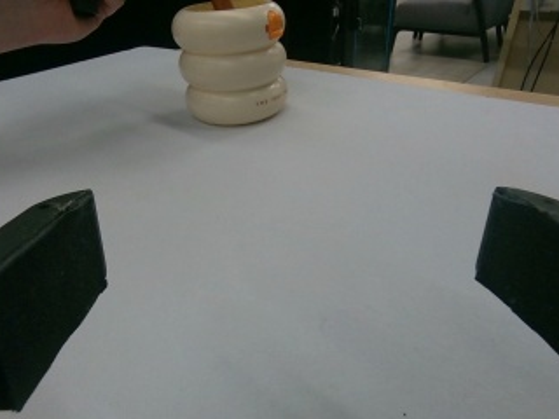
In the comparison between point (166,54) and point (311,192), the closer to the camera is point (311,192).
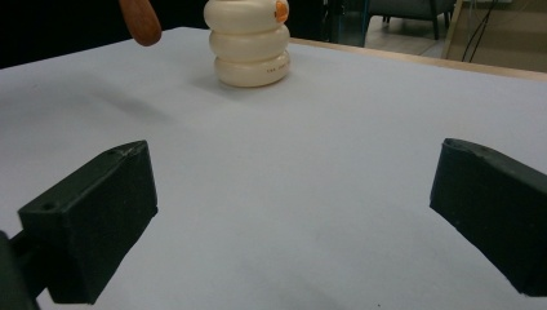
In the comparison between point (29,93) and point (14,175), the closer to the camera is point (14,175).
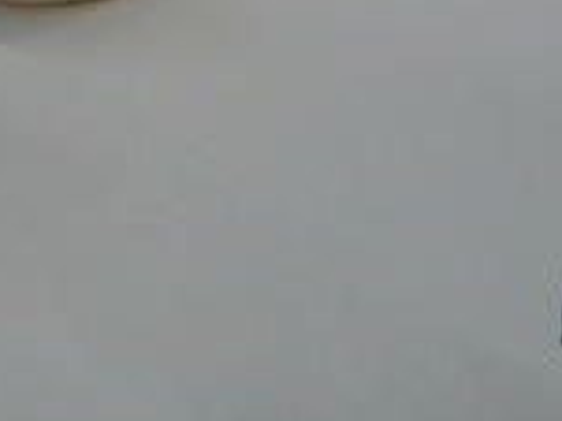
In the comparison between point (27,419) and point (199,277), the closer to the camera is point (27,419).
